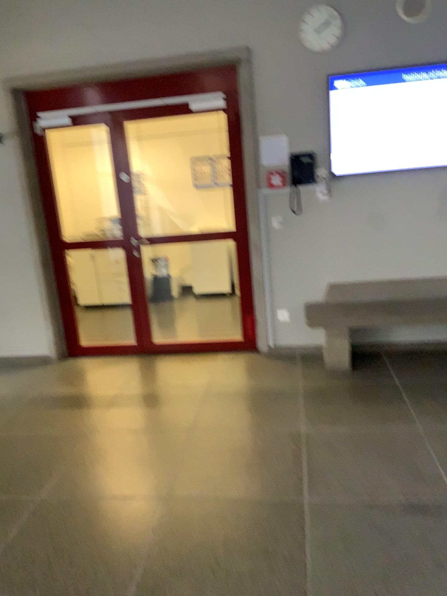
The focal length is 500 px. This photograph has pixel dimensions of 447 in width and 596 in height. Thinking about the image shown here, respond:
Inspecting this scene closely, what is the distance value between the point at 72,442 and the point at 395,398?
2.16 metres

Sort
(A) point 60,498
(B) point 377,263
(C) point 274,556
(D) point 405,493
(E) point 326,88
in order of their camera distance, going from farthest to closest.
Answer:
1. (B) point 377,263
2. (E) point 326,88
3. (A) point 60,498
4. (D) point 405,493
5. (C) point 274,556

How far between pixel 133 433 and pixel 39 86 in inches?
116

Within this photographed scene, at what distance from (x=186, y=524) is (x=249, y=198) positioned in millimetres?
2628

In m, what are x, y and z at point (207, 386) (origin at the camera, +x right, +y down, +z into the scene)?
(-0.12, 0.73, 3.81)

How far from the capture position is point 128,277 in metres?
4.48

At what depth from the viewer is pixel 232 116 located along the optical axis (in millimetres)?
4016

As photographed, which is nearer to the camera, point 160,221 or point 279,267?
point 279,267

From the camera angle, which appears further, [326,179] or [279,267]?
[279,267]

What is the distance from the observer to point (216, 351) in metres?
4.51

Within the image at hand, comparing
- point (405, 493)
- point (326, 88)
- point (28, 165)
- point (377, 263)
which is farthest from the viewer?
point (28, 165)

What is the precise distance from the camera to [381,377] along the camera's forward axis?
147 inches

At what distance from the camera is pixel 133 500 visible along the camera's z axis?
2529mm

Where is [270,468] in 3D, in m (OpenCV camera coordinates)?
(0.26, 0.96, 2.69)

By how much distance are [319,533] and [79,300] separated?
3.37 meters

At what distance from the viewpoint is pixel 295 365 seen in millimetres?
4145

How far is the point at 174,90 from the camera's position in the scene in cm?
400

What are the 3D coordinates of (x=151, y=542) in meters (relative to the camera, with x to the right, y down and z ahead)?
(-0.32, 1.12, 2.21)

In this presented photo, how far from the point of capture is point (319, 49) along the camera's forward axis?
3.74 meters

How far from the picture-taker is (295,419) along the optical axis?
318 cm

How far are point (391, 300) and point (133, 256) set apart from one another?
7.27ft

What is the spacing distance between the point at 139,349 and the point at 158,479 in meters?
1.98

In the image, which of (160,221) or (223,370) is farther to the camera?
(160,221)
